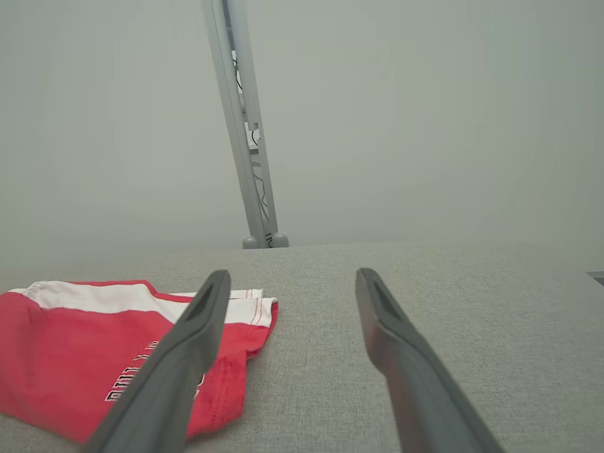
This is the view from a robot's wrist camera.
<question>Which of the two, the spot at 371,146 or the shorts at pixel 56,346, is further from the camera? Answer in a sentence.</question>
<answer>Checking the spot at 371,146 against the shorts at pixel 56,346, the farther from the camera turns out to be the spot at 371,146.</answer>
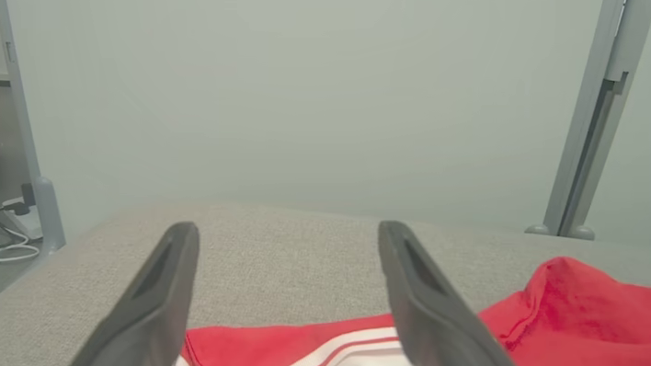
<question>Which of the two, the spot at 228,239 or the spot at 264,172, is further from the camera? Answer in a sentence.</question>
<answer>Checking the spot at 228,239 against the spot at 264,172, the farther from the camera turns out to be the spot at 264,172.</answer>
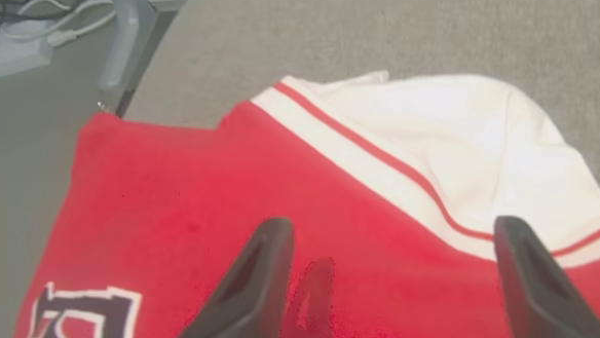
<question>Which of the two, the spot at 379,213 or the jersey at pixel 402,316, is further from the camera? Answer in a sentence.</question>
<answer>Checking the spot at 379,213 against the jersey at pixel 402,316, the farther from the camera turns out to be the spot at 379,213.</answer>
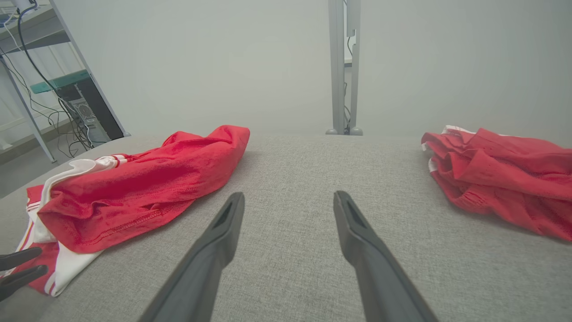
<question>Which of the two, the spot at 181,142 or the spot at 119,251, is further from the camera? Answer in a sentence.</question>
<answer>Checking the spot at 181,142 against the spot at 119,251, the farther from the camera turns out to be the spot at 181,142.</answer>
